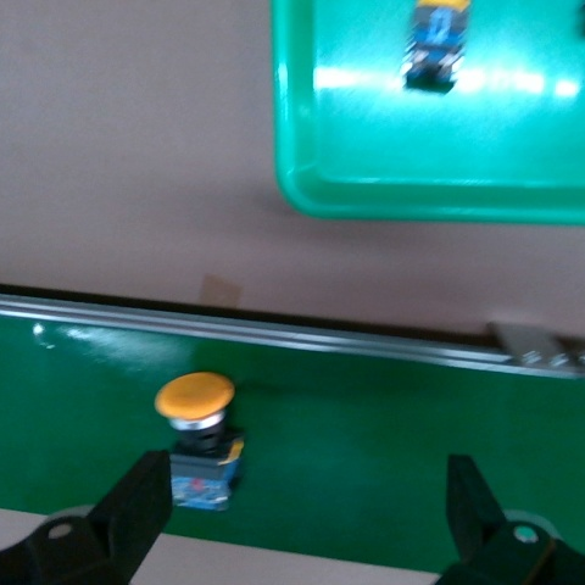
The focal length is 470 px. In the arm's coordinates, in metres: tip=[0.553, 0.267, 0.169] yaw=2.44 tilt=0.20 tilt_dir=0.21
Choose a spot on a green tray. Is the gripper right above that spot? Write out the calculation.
Green tray: at (562, 127)
Going straight down, the gripper lands at: (345, 350)
Gap right in the picture ≈ 0.124 m
Gap up in the picture ≈ 0.121 m
Picture right, in the arm's axes = (cos(yaw), sin(yaw)) = (cos(2.44), sin(2.44)) = (-0.764, 0.645)
Picture up, in the arm's axes = (-sin(yaw), cos(yaw)) = (-0.645, -0.764)
Move = gap right × picture right + gap up × picture up = 0.124 × (-0.764, 0.645) + 0.121 × (-0.645, -0.764) = (-0.173, -0.012) m
New position = tip + move = (0.553, 0.267) + (-0.173, -0.012) = (0.380, 0.255) m
Distance to move = √((-0.173)² + (-0.012)²) = 0.173 m
Lined up (within 0.02 m)? 0.173 ≥ 0.02, so no
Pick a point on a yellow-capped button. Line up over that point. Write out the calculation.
Yellow-capped button: at (199, 395)
Going straight down, the gripper lands at: (345, 350)
Gap right in the picture ≈ -0.082 m
Gap up in the picture ≈ -0.024 m
Picture right, in the arm's axes = (cos(yaw), sin(yaw)) = (cos(2.44), sin(2.44)) = (-0.764, 0.645)
Picture up, in the arm's axes = (-sin(yaw), cos(yaw)) = (-0.645, -0.764)
Move = gap right × picture right + gap up × picture up = -0.082 × (-0.764, 0.645) + (-0.024) × (-0.645, -0.764) = (0.078, -0.035) m
New position = tip + move = (0.553, 0.267) + (0.078, -0.035) = (0.631, 0.232) m
Distance to move = √(0.078² + (-0.035)²) = 0.085 m
Lined up to begin with (within 0.02 m)? 0.085 ≥ 0.02, so no
